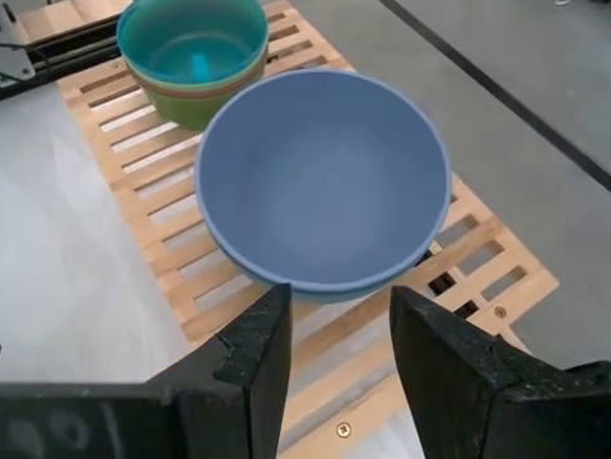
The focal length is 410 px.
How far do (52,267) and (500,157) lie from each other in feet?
5.366

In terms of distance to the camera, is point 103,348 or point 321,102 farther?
point 103,348

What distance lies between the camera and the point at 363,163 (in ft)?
0.962

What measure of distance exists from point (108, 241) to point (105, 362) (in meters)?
0.147

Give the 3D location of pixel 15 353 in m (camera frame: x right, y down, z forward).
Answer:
(-0.311, 0.133, 0.436)

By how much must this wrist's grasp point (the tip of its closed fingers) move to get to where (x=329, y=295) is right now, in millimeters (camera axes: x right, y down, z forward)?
(2, 16, 115)

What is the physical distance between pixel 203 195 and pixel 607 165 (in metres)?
1.961

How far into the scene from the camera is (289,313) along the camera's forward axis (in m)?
0.094

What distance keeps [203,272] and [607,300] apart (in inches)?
61.84

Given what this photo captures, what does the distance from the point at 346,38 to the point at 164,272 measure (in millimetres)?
1906

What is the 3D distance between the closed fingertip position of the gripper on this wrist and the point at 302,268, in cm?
15.8

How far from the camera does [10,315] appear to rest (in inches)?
18.05

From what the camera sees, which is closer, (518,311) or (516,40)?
(518,311)

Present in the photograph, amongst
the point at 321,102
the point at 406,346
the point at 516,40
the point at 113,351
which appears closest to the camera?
the point at 406,346

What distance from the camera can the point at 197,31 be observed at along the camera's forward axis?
0.369 m

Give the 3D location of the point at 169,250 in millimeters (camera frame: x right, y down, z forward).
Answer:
(-103, 16, 312)

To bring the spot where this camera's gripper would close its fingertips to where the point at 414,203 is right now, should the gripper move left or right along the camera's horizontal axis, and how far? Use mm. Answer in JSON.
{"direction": "right", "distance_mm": 59}

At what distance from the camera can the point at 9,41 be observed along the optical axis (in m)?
0.612

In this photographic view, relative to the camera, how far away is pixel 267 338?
0.073m

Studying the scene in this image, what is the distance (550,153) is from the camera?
1688mm

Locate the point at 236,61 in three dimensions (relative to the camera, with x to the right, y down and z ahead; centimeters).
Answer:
(-6.1, -14.8, 36.4)

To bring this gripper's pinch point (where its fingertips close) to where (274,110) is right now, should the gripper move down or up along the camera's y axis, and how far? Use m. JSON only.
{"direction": "up", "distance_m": 0.098}

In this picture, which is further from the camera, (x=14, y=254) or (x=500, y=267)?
(x=14, y=254)

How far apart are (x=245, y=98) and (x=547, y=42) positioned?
91.14 inches

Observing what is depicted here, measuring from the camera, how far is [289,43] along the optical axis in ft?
1.377

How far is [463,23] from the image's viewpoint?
205.6 cm

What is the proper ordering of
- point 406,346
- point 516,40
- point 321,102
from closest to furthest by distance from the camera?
point 406,346, point 321,102, point 516,40
